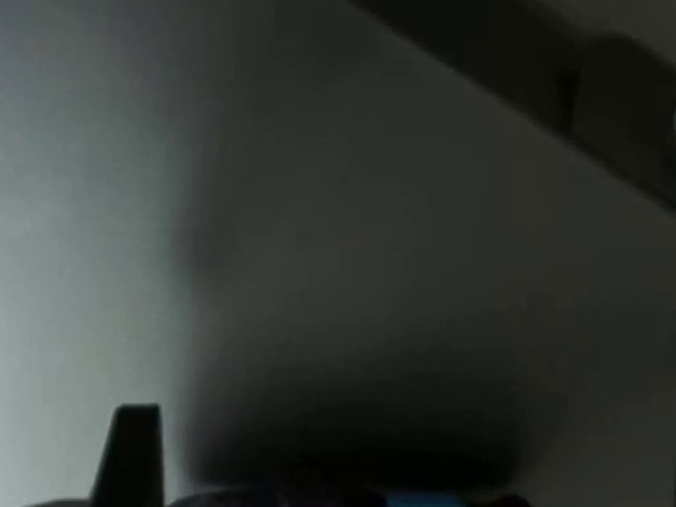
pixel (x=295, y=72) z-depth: 0.13 m
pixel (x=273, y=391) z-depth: 0.17 m
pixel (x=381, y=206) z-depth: 0.15 m
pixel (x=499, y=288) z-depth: 0.15 m
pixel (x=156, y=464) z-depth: 0.13 m
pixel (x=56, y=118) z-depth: 0.14 m
